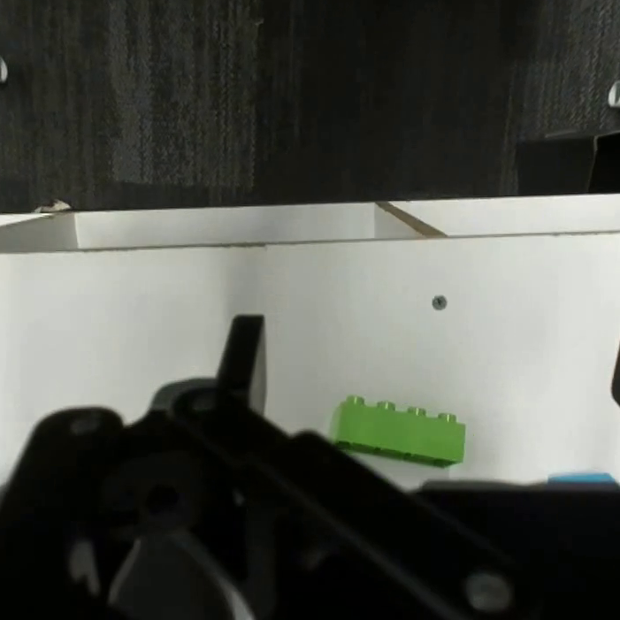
the green brick width estimate	26 millimetres.
the green brick max extent	66 millimetres.
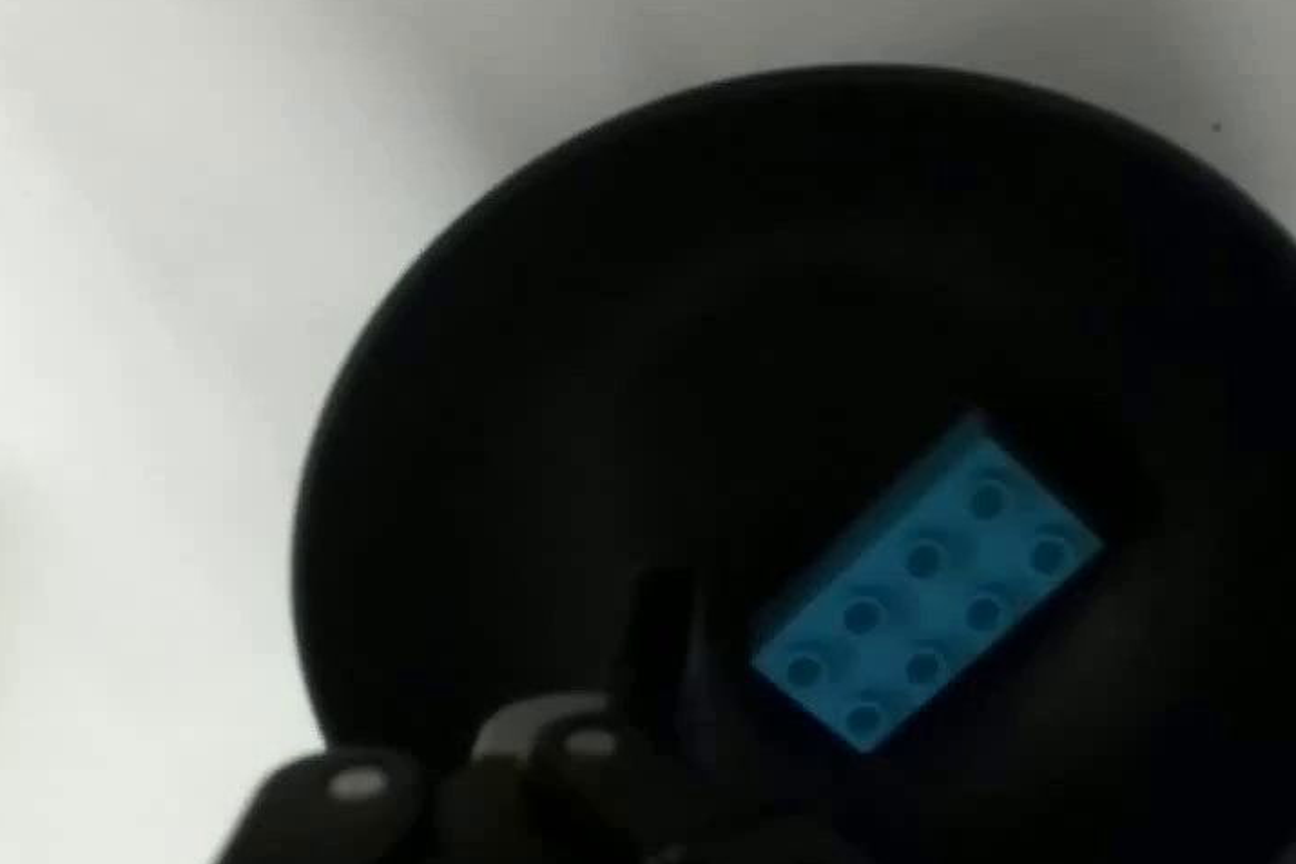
the blue brick width estimate	33 millimetres.
the blue brick max extent	60 millimetres.
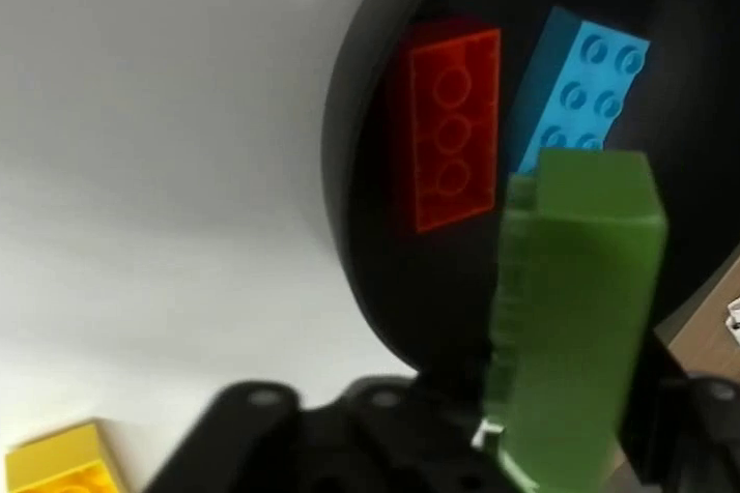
the red block width estimate	35 millimetres.
the red block max extent	64 millimetres.
